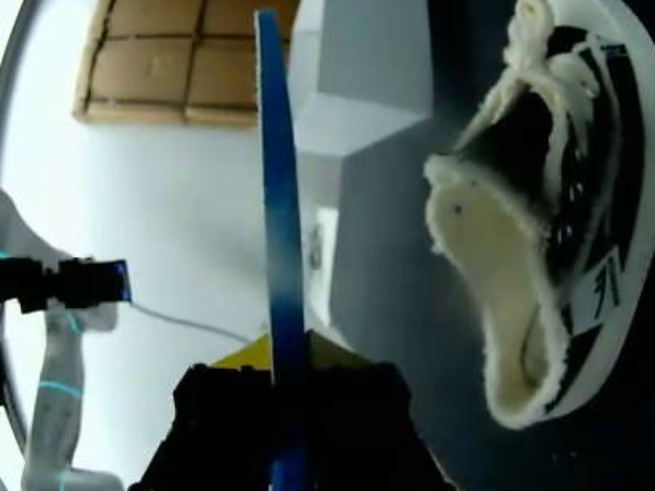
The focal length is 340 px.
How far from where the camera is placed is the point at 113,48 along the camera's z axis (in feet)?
3.820

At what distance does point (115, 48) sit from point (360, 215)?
148.7 cm

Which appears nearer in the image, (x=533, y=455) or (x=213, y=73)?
(x=533, y=455)

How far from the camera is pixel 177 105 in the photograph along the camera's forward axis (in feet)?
4.189

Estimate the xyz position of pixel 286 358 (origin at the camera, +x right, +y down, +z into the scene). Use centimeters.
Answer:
(-1.0, 2.8, 8.0)

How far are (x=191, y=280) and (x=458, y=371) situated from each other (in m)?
1.437

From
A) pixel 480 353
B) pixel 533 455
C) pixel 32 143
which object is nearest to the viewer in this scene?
pixel 533 455

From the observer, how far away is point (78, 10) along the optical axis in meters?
1.127

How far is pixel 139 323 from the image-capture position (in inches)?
56.63

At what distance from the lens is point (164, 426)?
1528mm

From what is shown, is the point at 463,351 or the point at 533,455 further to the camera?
the point at 463,351

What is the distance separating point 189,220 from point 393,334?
128.2cm

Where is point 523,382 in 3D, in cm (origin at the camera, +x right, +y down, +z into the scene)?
(12.0, 8.5, 16.7)

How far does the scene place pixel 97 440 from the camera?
1.435 metres

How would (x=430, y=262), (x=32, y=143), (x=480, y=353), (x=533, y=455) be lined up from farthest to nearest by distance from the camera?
(x=32, y=143)
(x=430, y=262)
(x=480, y=353)
(x=533, y=455)

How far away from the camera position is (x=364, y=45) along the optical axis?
333 mm

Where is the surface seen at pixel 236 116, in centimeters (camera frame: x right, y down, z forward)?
(-38.6, -54.9, 132.8)

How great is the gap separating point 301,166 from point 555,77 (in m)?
1.492

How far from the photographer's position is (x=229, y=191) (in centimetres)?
149.0

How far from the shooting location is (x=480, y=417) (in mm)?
240

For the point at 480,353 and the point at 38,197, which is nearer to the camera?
the point at 480,353

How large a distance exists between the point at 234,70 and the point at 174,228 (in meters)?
0.774

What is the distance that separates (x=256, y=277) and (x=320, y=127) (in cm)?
119.3
